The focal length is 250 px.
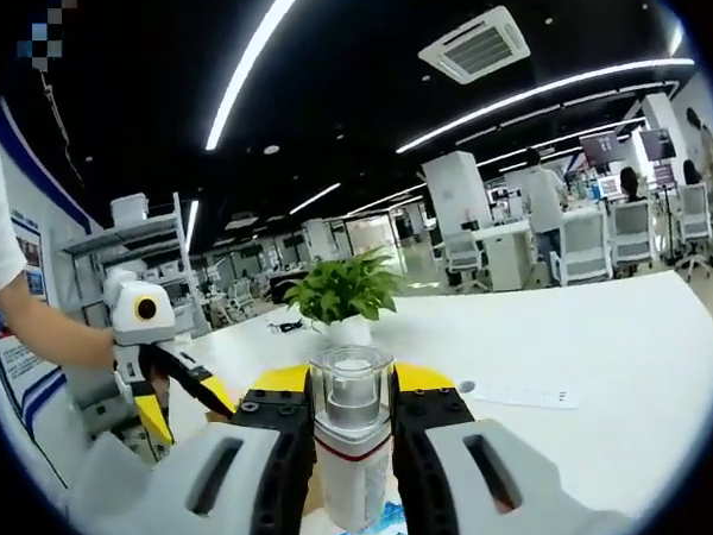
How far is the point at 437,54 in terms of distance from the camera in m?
1.461

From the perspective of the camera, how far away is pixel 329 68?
172.0 centimetres

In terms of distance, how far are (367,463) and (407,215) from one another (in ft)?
19.348

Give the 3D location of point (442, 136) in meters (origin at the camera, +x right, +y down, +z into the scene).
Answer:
(1.674, -2.504, 4.139)

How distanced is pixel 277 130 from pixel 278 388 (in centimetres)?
318.7

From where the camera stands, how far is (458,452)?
0.046 metres

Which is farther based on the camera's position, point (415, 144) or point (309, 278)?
point (415, 144)

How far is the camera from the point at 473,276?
136.67 inches

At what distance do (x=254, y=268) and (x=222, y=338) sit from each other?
4926 mm

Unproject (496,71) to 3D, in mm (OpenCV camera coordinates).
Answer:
(1690, -2293, 1937)

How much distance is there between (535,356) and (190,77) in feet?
8.300

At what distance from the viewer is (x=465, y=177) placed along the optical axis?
15.943 feet

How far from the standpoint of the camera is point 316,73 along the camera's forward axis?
5.724 feet

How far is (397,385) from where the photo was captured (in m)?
0.088

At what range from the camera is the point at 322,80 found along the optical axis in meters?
1.878

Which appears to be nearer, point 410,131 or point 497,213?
point 410,131

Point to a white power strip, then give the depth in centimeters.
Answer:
(512, 394), 36.9 centimeters

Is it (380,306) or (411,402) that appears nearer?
(411,402)

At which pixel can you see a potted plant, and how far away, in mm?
(341, 297), 762 mm

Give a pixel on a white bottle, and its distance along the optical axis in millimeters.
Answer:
(351, 457), 81 millimeters
